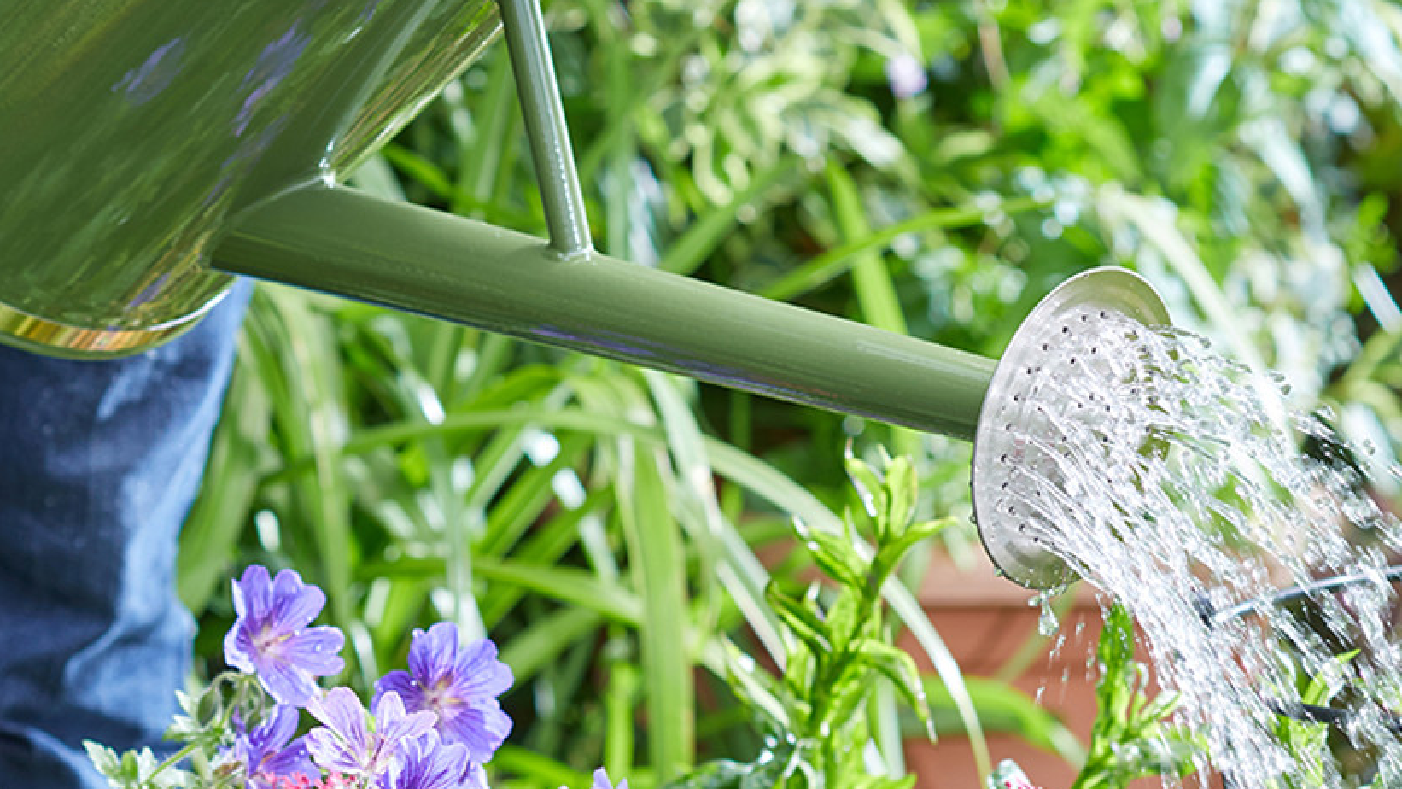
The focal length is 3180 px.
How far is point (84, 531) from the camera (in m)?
1.405
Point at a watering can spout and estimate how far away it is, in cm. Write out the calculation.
Position in the image: (719, 333)
Edge pixels: (234, 222), (1081, 438)
Apparent span = sqrt((1081 - 234)**2 + (438 - 222)**2) = 874 px
True span ~ 26.3 cm
Depth = focal length * true span / apparent span = 3180 * 26.3 / 874 = 95.7 cm
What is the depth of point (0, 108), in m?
1.005
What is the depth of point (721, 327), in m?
0.951
